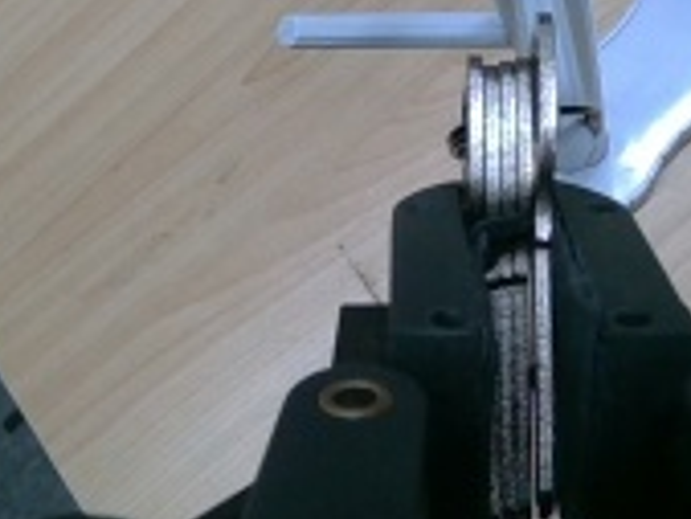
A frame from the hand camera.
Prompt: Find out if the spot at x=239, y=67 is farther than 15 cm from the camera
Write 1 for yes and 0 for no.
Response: 1

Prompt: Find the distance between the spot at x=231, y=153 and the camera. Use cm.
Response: 36.5 cm

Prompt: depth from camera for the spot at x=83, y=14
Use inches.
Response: 15.4 in

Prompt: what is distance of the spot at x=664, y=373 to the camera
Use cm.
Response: 7.7 cm

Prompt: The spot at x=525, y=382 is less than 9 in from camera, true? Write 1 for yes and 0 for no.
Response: 1

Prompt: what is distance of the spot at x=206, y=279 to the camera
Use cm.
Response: 36.3 cm

